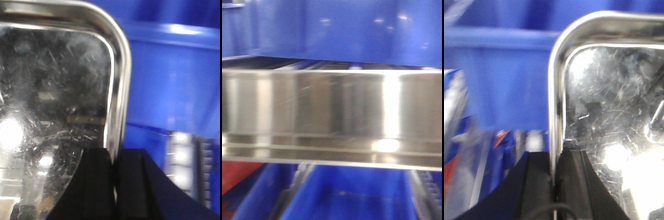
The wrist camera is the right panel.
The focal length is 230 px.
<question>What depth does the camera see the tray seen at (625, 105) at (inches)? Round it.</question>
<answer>Looks like 6 in.</answer>
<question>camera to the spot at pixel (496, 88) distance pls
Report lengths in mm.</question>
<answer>That's 293 mm.</answer>
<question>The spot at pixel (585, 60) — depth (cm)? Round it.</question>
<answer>That's 14 cm.</answer>
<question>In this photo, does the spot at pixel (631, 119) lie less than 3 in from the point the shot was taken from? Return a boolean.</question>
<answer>false</answer>
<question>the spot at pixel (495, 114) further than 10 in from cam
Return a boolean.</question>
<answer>true</answer>
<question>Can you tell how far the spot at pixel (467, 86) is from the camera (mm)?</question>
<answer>Estimated at 287 mm.</answer>
